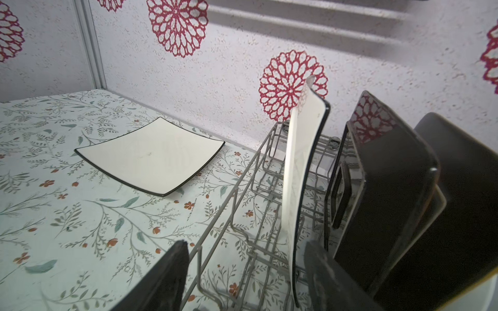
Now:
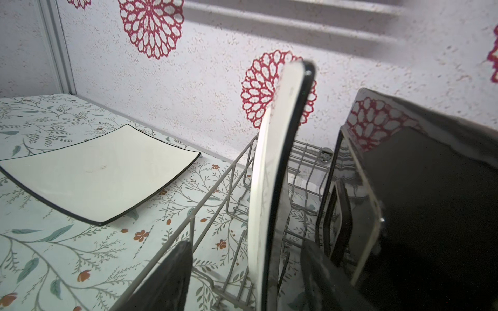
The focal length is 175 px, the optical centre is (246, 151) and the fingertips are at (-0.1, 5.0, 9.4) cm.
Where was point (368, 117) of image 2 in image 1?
[372, 110]
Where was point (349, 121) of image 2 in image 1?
[357, 113]
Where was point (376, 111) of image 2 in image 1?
[378, 107]
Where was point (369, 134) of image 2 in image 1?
[374, 125]
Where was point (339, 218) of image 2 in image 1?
[342, 194]
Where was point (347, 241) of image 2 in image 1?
[344, 211]
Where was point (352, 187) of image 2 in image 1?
[354, 171]
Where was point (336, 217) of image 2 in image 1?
[340, 194]
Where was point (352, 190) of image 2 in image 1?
[353, 173]
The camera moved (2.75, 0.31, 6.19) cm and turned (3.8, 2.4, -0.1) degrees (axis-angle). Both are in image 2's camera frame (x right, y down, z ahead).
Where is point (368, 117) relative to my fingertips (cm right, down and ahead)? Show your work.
Same point in image 1: (372, 110)
Lens distortion: small
Corrected for the turn = (372, 110) rotated by (-3.8, -2.4, 0.1) degrees = (360, 123)
Shift in x = 360 − 368 = -8 px, too small to triangulate
Estimated depth ≈ 14.2 cm
Right of the camera ≈ 9.9 cm
Down from the camera ≈ -2.6 cm
From the fingertips = (right, down, depth) − fingertips = (9.9, -2.6, 14.2) − (-0.1, 5.0, 9.4) = (10.0, -7.6, 4.8) cm
Is that point where the fingertips would close? no
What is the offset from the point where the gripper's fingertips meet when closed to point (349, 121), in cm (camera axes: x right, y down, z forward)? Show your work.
Same point in image 1: (357, 113)
Lens distortion: small
Corrected for the turn = (357, 113) rotated by (-3.8, -2.4, 0.1) degrees = (346, 126)
Shift in y = 126 − 121 = 5 px, too small to triangulate
Estimated depth ≈ 18.2 cm
Right of the camera ≈ 10.7 cm
Down from the camera ≈ -2.9 cm
From the fingertips = (right, down, depth) − fingertips = (10.7, -2.9, 18.2) − (-0.1, 5.0, 9.4) = (10.8, -7.9, 8.8) cm
Is that point where the fingertips would close? no
